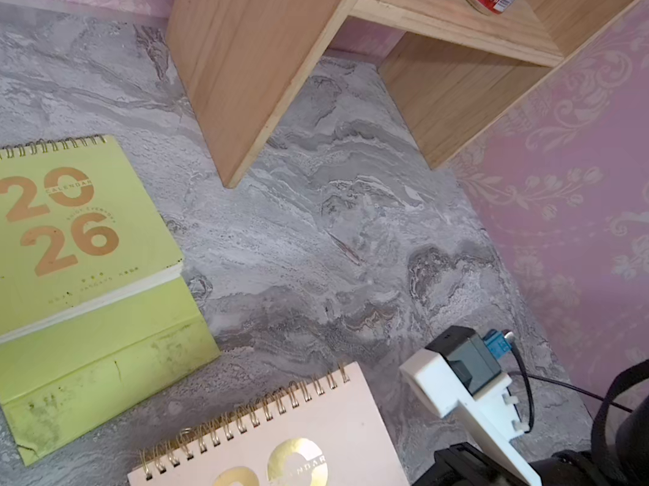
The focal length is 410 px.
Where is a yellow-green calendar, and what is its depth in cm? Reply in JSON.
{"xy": [57, 247], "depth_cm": 31.3}
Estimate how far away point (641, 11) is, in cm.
54.7
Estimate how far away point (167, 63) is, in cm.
47.0
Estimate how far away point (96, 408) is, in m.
0.29
